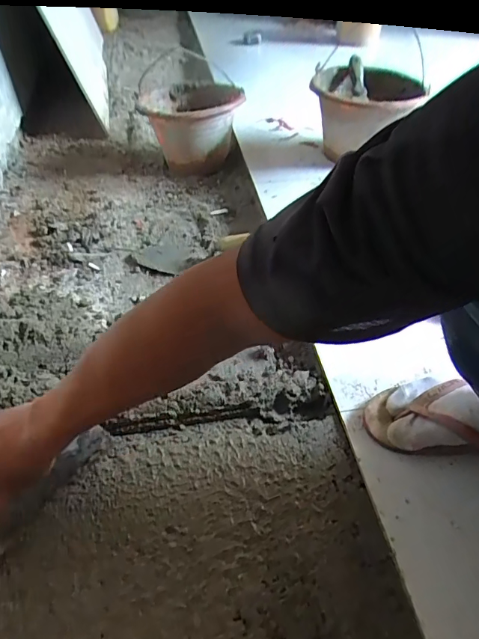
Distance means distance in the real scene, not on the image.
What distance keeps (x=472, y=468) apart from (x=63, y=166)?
47.02 inches

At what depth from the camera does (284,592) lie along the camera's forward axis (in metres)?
0.45

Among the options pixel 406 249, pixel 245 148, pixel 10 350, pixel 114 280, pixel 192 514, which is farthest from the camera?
pixel 245 148

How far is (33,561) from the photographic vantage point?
461mm

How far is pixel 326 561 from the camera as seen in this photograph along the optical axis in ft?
1.55

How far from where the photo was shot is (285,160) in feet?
4.13

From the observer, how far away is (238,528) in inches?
19.37

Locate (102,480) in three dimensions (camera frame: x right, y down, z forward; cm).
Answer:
(-16.3, 19.2, 52.6)

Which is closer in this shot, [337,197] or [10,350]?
[337,197]

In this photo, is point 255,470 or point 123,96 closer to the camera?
point 255,470

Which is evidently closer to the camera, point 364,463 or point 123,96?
point 364,463

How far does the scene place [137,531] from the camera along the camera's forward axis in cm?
48.6

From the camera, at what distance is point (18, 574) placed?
451 millimetres

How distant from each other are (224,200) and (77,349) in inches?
21.73

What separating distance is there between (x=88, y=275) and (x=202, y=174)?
0.46 m

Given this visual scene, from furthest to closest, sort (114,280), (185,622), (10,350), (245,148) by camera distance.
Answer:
(245,148) → (114,280) → (10,350) → (185,622)

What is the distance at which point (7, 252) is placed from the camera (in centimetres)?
92.3

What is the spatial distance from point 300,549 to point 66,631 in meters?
0.24

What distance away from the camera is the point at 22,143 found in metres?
1.32

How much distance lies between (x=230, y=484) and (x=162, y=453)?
0.307 feet

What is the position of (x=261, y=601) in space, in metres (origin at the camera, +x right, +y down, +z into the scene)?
(0.022, 0.283, 0.445)

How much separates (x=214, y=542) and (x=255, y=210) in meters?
0.75

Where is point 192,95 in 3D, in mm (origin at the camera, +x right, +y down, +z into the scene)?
(-133, -638, 1259)
